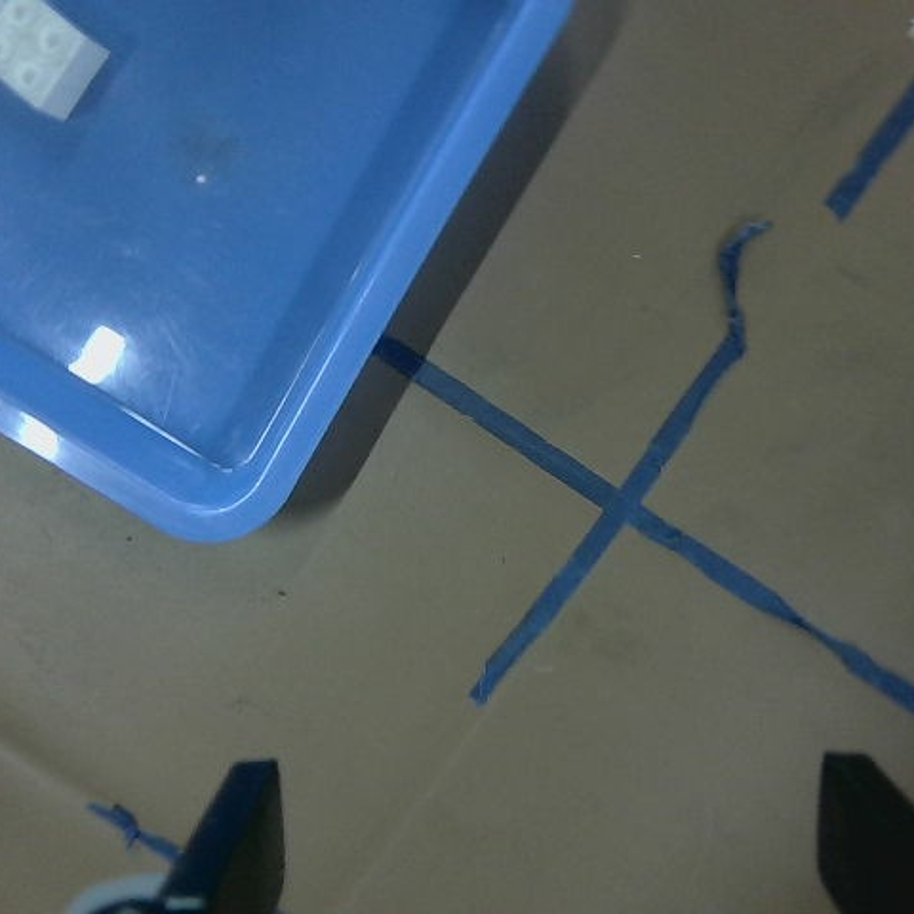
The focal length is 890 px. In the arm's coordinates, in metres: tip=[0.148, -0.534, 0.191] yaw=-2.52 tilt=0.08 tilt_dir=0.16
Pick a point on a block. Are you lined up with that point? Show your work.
Block: at (29, 48)
Going straight down, the gripper lands at: (547, 564)
Gap right in the picture ≈ -0.186 m
Gap up in the picture ≈ 0.199 m
Picture right, in the arm's axes = (cos(yaw), sin(yaw)) = (cos(-2.52), sin(-2.52)) = (-0.813, -0.582)
Picture up, in the arm's axes = (-sin(yaw), cos(yaw)) = (0.582, -0.813)
Move = gap right · picture right + gap up · picture up = -0.186 · (-0.813, -0.582) + 0.199 · (0.582, -0.813) = (0.267, -0.054) m
New position = tip + move = (0.148, -0.534) + (0.267, -0.054) = (0.415, -0.588) m
Distance to move = √(0.267² + (-0.054)²) = 0.272 m
Lined up (within 0.02 m)? 0.272 ≥ 0.02, so no
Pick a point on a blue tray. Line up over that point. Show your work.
Blue tray: at (153, 284)
Going straight down, the gripper lands at: (547, 564)
Gap right in the picture ≈ -0.154 m
Gap up in the picture ≈ 0.115 m
Picture right, in the arm's axes = (cos(yaw), sin(yaw)) = (cos(-2.52), sin(-2.52)) = (-0.813, -0.582)
Picture up, in the arm's axes = (-sin(yaw), cos(yaw)) = (0.582, -0.813)
Move = gap right · picture right + gap up · picture up = -0.154 · (-0.813, -0.582) + 0.115 · (0.582, -0.813) = (0.192, -0.004) m
New position = tip + move = (0.148, -0.534) + (0.192, -0.004) = (0.340, -0.538) m
Distance to move = √(0.192² + (-0.004)²) = 0.192 m
Lined up before moving (within 0.02 m)? 0.192 ≥ 0.02, so no
